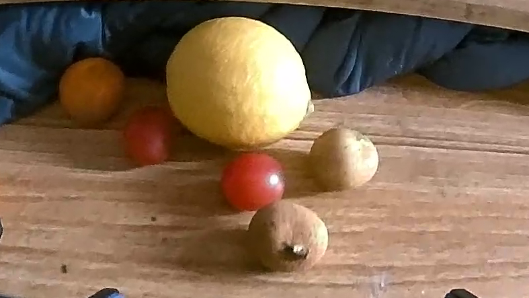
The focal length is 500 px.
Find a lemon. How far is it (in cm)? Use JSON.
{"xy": [238, 91], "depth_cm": 19.5}
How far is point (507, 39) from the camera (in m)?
0.237
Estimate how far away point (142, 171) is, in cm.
21.7
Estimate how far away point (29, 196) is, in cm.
20.5
